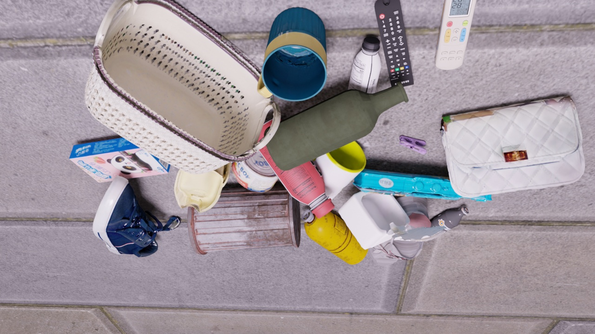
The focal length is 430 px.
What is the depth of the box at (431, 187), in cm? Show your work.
Edges: (353, 181), (490, 195)
Real size ≈ 24.6 cm
Size in the image = √((490 − 353)² + (195 − 181)²) = 138 px
Distance from the camera = focal length × real size / size in the image = 430 × 24.6 / 138 = 76.7 cm
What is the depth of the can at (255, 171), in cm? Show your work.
Edges: (252, 155), (269, 189)
Real size ≈ 6.8 cm
Size in the image = √((269 − 252)² + (189 − 155)²) = 38 px
Distance from the camera = focal length × real size / size in the image = 430 × 6.8 / 38 = 76.9 cm
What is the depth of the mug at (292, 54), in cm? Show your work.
Edges: (292, 7), (292, 101)
Real size ≈ 12.7 cm
Size in the image = 101 − 7 = 94 px
Distance from the camera = focal length × real size / size in the image = 430 × 12.7 / 94 = 58.1 cm
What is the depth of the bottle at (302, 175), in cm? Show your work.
Edges: (264, 124), (327, 213)
Real size ≈ 17.9 cm
Size in the image = √((327 − 264)² + (213 − 124)²) = 109 px
Distance from the camera = focal length × real size / size in the image = 430 × 17.9 / 109 = 70.6 cm
